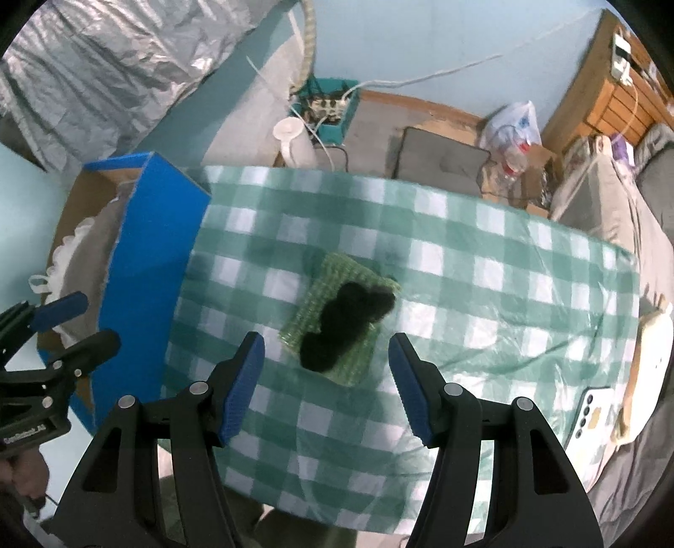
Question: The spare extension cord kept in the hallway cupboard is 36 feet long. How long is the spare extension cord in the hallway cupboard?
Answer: The spare extension cord is 36 feet long.

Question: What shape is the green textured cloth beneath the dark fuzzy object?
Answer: It is roughly rectangular.

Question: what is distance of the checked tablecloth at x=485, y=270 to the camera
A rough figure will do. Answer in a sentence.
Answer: The checked tablecloth at x=485, y=270 sits about 222 mm away.

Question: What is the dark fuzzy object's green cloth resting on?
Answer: A table with a checked cover

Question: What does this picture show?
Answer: Black robotic grippers with blue pads reach over a table with a green and white checked cover, where a dark, fuzzy object lies on a green textured cloth.

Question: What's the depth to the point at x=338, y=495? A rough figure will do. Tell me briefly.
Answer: Estimated at 198 mm.

